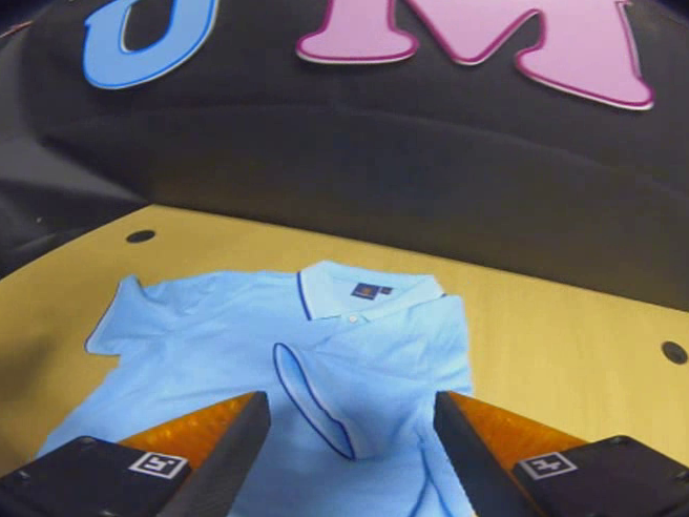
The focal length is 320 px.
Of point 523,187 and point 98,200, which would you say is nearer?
point 523,187

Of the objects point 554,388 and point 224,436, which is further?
point 554,388

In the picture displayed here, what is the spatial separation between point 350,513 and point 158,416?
0.189 m

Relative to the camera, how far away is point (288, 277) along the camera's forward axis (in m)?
0.406

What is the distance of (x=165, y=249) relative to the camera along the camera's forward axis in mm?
474

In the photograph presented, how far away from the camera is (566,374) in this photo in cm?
27.2

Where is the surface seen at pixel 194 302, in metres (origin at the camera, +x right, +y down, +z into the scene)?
(-0.185, 0.058, 0.358)

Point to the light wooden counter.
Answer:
[570,343]

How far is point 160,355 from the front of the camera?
27.4 centimetres

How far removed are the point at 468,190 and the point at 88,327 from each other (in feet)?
1.747

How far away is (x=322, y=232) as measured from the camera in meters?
0.520

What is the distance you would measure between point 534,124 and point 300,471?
42.6cm

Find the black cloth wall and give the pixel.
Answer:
(413,185)

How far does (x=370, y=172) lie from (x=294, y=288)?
0.191 metres

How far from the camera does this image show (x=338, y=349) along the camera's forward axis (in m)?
0.302

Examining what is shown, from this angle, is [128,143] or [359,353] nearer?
[359,353]

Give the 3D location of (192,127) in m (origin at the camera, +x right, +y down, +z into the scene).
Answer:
(-0.240, -0.242, 0.418)

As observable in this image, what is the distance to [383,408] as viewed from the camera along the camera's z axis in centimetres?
24.1

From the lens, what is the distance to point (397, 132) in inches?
13.17
